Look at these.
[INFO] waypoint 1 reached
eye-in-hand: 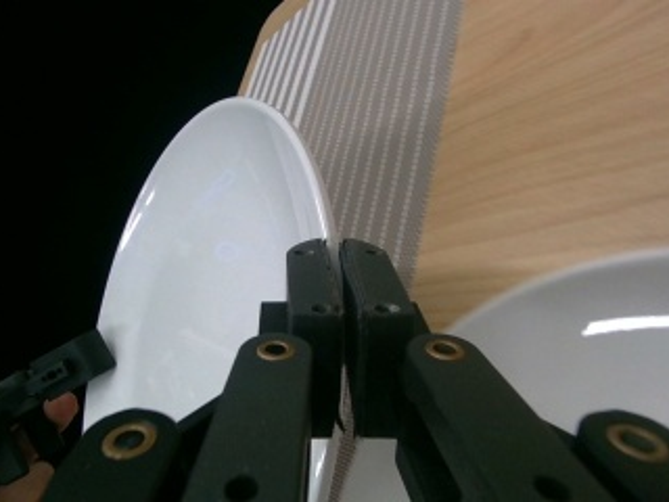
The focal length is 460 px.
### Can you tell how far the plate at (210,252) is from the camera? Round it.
8 inches

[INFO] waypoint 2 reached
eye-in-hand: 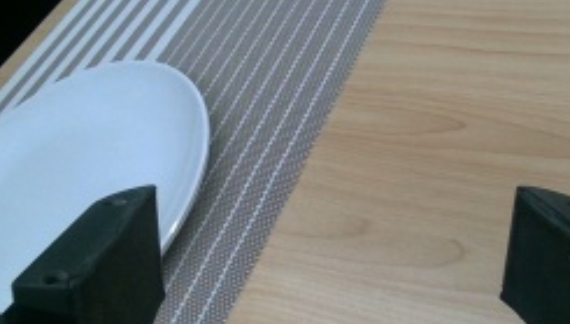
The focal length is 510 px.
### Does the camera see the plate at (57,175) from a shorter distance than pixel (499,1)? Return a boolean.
False

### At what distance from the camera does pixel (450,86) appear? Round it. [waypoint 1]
10 inches

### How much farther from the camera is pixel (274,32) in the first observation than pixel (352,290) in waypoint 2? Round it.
13 inches

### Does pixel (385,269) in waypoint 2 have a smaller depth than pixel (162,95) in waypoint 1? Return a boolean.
True

